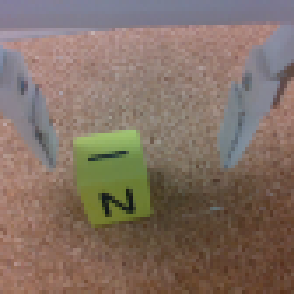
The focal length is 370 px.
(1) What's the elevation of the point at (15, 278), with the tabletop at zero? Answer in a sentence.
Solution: Its height is 0.0cm.
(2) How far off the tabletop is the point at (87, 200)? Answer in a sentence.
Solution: Its height is 2.3cm.
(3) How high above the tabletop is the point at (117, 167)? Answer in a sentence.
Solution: Its height is 3.6cm.
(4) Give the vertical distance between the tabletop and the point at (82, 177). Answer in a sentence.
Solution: Its height is 3.6cm.
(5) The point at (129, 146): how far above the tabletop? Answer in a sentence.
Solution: Its height is 3.6cm.
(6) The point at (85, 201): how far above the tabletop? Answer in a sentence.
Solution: Its height is 2.3cm.
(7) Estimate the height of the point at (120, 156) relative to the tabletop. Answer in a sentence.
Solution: Its height is 3.6cm.
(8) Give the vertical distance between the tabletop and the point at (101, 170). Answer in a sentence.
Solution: Its height is 3.6cm.
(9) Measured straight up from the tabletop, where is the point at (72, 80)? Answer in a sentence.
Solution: It's 0.0cm up.
